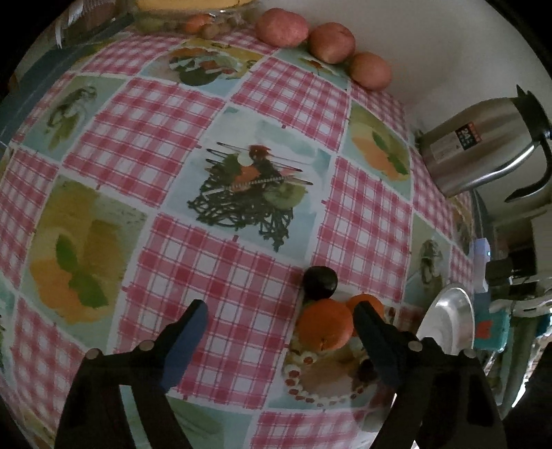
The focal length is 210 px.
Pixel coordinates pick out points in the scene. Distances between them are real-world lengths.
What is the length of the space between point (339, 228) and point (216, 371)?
0.15 meters

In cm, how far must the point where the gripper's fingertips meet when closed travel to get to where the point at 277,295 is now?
2.5

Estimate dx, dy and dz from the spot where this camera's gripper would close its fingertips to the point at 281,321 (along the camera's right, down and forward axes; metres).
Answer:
(0.001, 0.024, 0.022)

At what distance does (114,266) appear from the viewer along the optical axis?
0.382ft

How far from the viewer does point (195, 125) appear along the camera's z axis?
0.505ft

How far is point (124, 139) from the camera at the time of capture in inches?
5.10

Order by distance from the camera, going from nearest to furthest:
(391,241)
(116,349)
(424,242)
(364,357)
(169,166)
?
1. (116,349)
2. (169,166)
3. (364,357)
4. (391,241)
5. (424,242)

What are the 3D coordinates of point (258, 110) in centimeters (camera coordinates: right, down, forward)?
(-2.0, -12.9, 17.8)

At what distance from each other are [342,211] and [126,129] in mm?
213

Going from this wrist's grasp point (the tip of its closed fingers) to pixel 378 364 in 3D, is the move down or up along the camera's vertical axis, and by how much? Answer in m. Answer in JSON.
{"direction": "down", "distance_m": 0.021}

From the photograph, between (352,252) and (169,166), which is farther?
(352,252)

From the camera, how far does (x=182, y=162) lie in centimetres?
14.6

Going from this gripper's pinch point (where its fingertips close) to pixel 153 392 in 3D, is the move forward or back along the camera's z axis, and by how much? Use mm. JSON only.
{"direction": "back", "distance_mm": 85}

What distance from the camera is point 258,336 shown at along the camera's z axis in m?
0.14

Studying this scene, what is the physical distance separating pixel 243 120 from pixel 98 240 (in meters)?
0.16

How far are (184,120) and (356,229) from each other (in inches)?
7.41

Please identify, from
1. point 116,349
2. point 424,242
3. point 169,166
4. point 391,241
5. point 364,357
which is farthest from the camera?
point 424,242

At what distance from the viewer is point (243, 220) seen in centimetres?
15.6

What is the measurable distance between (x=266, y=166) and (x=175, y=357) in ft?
0.50

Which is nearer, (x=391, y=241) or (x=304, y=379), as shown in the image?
(x=304, y=379)

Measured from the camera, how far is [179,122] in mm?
149

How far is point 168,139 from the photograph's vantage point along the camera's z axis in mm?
144

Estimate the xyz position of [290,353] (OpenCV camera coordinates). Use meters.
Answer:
(0.008, 0.086, 0.150)

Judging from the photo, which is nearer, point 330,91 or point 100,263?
point 100,263

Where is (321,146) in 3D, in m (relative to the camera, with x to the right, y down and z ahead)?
(0.041, -0.096, 0.195)

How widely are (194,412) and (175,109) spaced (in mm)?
256

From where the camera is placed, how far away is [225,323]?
13.9cm
